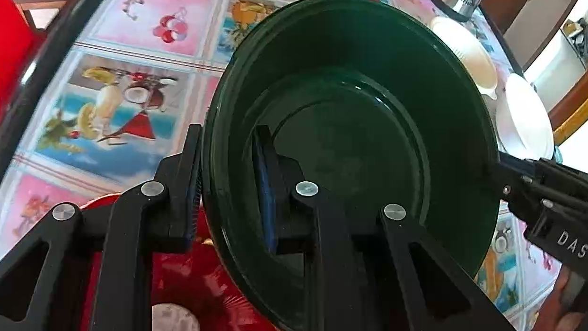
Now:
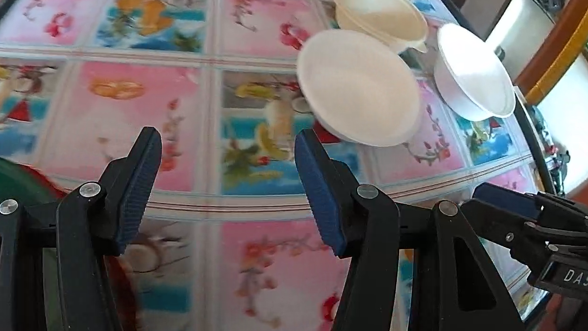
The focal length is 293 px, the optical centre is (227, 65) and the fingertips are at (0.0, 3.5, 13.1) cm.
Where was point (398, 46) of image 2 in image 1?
[478, 93]
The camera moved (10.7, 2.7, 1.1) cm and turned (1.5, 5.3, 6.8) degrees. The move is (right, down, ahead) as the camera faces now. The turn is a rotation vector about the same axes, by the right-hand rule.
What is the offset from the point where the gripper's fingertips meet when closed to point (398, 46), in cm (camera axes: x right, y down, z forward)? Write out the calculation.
Same point in image 1: (478, 93)
Lens distortion: too large to triangulate
Depth ≈ 29.3 cm
Right of the camera ≈ 19.5 cm
Down from the camera ≈ -2.2 cm
From the fingertips = (right, down, depth) - fingertips = (19.5, -2.2, 29.3) - (0.0, 3.5, 13.1) = (19.5, -5.7, 16.2) cm
Between the fingers? no
